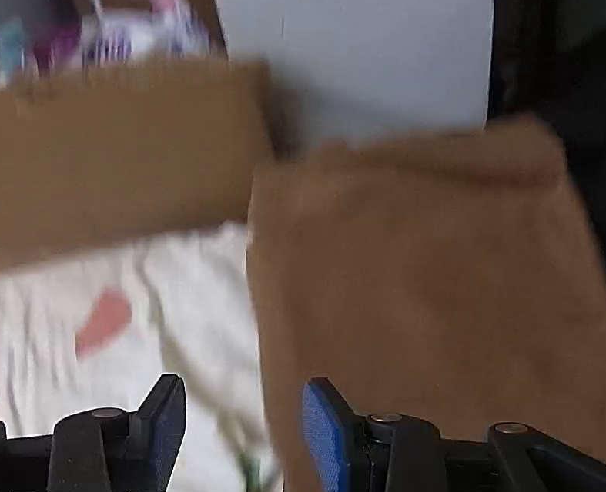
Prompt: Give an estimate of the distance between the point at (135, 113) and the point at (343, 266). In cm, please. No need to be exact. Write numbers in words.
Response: twenty-five centimetres

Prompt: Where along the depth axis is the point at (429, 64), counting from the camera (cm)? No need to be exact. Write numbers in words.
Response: fifty-one centimetres

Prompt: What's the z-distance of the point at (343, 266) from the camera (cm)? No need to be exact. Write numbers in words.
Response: forty-one centimetres

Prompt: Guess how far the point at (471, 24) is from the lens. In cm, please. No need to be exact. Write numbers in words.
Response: forty-eight centimetres

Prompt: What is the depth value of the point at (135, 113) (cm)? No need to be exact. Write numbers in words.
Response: fifty centimetres

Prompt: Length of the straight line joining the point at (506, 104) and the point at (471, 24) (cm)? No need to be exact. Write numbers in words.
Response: fifteen centimetres

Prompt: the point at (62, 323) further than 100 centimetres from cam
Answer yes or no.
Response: no

